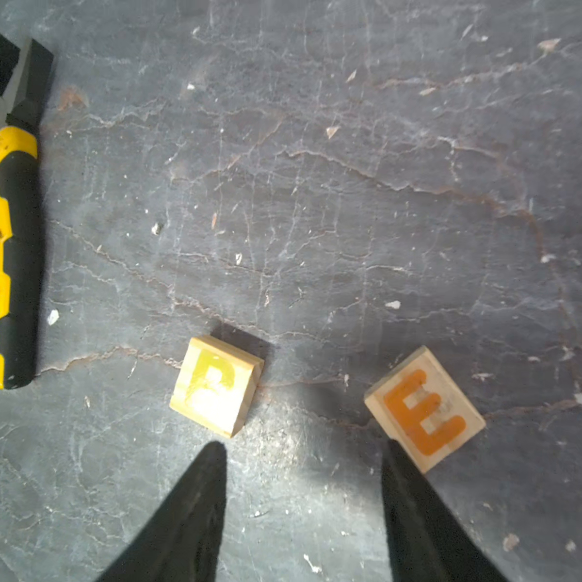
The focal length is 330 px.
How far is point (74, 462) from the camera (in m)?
0.16
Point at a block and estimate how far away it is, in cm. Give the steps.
Location: (420, 407)
Edge pixels: (390, 436), (456, 384)
Size in the image = √((456 − 390)² + (436 − 384)²) = 84 px
True size ≈ 2.9 cm
Distance = focal length × true size / size in the image = 330 × 2.9 / 84 = 11.4 cm
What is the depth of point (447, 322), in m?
0.13
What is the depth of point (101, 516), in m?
0.15
